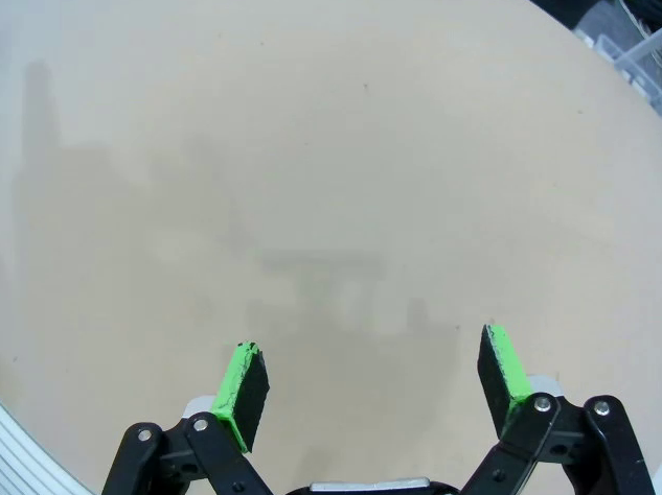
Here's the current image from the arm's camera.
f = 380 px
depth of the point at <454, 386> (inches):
9
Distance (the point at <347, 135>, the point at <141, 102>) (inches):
6
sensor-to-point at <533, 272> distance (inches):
10
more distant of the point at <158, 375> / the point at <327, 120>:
point at <327, 120>
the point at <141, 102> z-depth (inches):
9
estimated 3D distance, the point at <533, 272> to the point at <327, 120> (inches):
7
